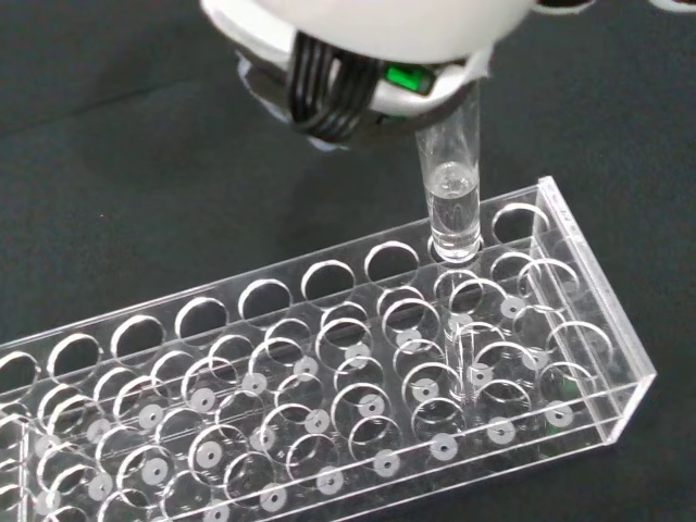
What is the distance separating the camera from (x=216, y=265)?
0.33m

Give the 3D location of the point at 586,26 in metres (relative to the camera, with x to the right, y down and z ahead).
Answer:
(0.129, -0.130, 0.369)

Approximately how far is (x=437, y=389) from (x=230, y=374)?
9.0 cm

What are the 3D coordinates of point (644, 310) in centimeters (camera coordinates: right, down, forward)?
(12.4, 2.1, 28.5)

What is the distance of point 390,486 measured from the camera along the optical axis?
0.864 feet

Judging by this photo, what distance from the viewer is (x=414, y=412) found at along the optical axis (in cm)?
26.8

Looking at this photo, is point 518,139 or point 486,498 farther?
point 518,139

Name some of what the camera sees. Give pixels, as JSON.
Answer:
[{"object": "clear test tube", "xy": [452, 190]}, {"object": "clear plastic rack", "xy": [327, 382]}]

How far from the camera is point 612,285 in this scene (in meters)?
0.29

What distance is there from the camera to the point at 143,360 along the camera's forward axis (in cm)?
27.1

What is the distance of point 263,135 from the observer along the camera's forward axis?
36.9 centimetres

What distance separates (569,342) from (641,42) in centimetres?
19.6

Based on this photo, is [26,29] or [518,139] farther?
[26,29]

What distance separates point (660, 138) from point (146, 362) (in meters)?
0.26

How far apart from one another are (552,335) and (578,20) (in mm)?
203

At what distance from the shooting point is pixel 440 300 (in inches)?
10.75

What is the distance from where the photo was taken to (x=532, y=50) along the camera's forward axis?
1.204ft

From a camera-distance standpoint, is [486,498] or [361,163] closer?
[486,498]
